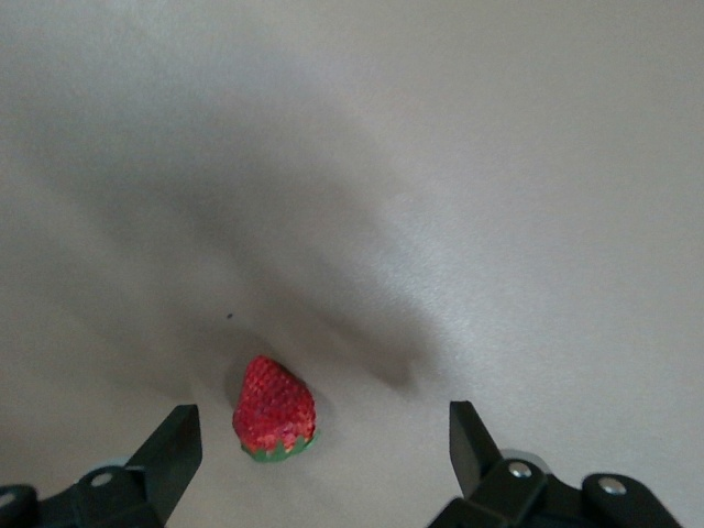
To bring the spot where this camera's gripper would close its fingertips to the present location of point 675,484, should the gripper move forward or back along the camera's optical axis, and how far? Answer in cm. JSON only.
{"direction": "forward", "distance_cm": 2.3}

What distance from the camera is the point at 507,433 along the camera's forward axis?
0.180 m

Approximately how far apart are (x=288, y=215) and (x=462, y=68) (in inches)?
3.49

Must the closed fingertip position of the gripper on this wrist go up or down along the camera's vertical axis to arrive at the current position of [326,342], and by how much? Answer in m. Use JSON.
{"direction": "up", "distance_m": 0.029}

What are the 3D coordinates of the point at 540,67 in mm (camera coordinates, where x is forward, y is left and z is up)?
(166, -73, 78)

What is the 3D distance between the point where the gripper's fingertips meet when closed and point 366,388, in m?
0.022

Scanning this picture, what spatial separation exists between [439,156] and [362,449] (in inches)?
4.89

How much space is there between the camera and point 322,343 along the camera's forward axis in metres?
0.173

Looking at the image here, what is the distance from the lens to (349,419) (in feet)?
0.579

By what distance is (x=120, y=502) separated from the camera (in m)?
0.099

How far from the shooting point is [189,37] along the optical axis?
160 mm

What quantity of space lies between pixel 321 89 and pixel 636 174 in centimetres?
13.1

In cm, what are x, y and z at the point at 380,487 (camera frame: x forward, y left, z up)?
(18.0, -1.1, -9.4)

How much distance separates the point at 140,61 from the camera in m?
0.159

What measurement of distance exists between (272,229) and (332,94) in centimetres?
5.7

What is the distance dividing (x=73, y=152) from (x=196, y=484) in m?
0.141

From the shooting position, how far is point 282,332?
0.563 ft

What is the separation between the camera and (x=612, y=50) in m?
0.167

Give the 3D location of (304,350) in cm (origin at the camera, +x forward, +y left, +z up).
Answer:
(17.3, 2.1, -3.4)

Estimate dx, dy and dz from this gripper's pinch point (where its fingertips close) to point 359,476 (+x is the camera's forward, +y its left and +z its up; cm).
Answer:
(1.5, -1.3, -3.0)

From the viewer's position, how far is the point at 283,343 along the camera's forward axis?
0.172 m

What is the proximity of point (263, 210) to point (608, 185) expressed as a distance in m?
0.140
